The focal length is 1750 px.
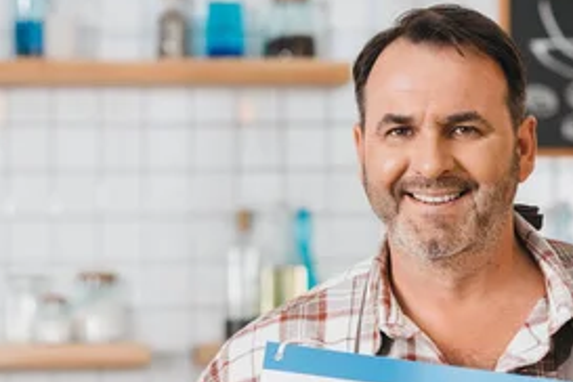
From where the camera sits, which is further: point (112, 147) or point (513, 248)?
point (112, 147)

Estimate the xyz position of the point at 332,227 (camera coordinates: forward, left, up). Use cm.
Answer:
(391, -10, -8)

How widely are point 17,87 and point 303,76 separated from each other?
2.12ft

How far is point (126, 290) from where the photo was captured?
3.89 meters

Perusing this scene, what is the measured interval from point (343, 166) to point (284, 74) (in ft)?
0.96

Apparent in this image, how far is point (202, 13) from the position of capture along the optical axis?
12.9 feet

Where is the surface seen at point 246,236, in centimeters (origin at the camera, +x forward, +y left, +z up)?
(388, 9, -10)

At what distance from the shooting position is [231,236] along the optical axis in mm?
3901

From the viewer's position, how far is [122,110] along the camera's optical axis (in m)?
3.92

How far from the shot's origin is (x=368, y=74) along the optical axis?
6.69ft

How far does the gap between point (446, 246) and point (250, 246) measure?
6.41 ft

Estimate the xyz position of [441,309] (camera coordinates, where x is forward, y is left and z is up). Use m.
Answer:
(2.02, -0.18, -0.14)

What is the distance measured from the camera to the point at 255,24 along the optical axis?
3.92m

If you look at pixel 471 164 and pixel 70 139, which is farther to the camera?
pixel 70 139

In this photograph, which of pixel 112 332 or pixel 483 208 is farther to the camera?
pixel 112 332

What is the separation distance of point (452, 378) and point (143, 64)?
2.02 meters

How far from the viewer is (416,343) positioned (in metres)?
1.99

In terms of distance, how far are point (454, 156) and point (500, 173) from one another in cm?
6

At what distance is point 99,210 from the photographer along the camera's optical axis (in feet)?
12.8

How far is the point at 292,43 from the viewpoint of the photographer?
3.84m

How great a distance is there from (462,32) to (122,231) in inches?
80.6
